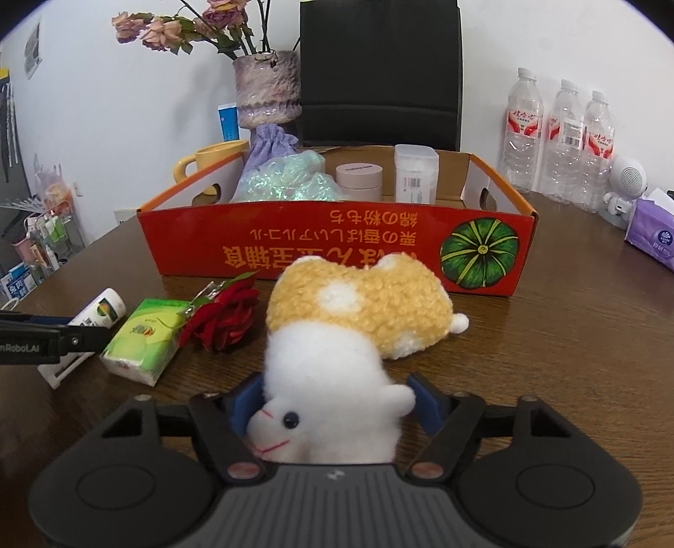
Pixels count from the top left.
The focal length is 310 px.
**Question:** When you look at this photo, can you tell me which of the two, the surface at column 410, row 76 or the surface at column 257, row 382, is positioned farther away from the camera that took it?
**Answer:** surface at column 410, row 76

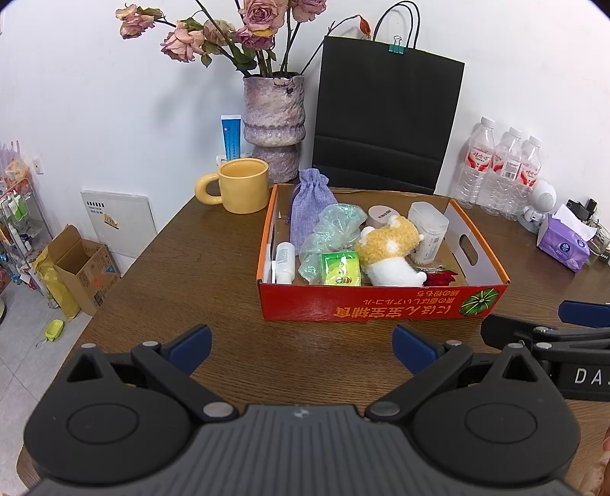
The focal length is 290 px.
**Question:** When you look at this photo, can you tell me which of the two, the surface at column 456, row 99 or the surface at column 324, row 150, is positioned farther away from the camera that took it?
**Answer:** surface at column 324, row 150

